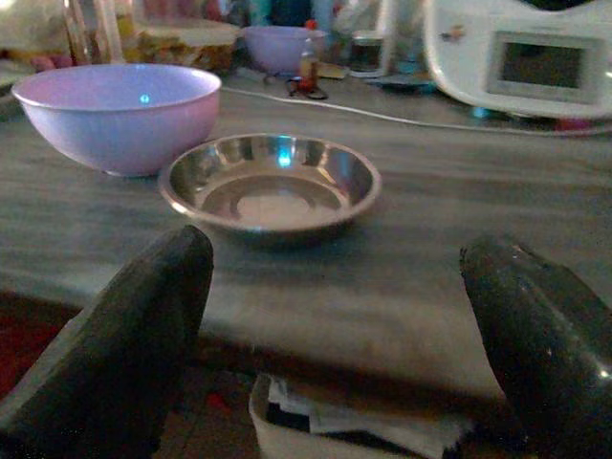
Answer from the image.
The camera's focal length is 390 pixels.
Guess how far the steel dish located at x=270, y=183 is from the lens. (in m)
0.273 meters

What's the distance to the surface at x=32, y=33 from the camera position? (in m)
0.486 meters

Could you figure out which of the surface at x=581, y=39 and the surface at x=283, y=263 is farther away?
the surface at x=581, y=39

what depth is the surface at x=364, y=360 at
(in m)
0.160 meters

